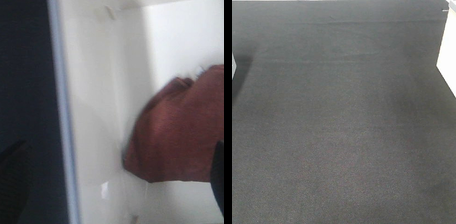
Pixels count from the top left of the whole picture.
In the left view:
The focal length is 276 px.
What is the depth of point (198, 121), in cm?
37.8
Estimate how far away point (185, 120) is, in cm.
38.1
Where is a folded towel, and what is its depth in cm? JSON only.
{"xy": [198, 123], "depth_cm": 37.9}
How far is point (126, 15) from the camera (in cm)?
43.2
